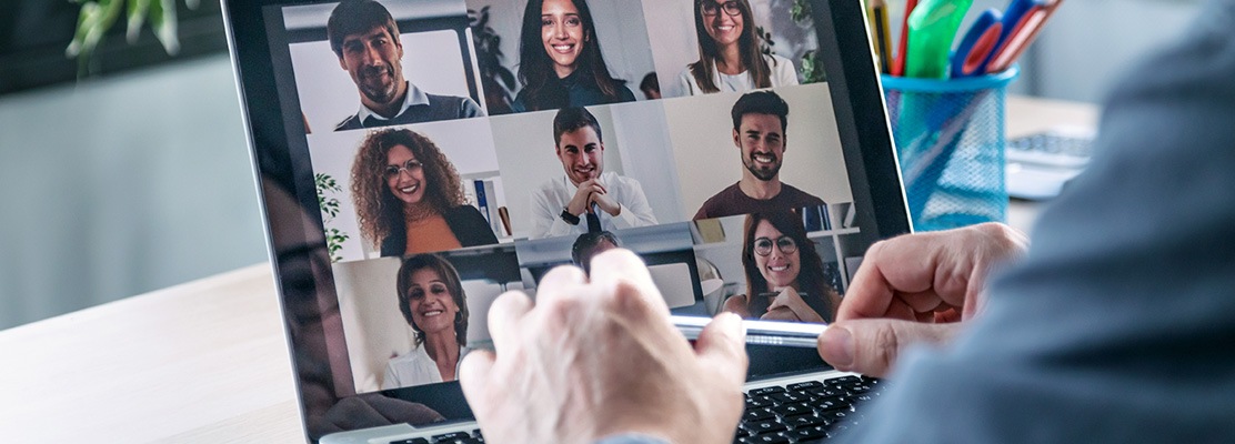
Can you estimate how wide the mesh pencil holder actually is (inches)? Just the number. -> 2.8
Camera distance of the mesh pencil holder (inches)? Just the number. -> 44.6
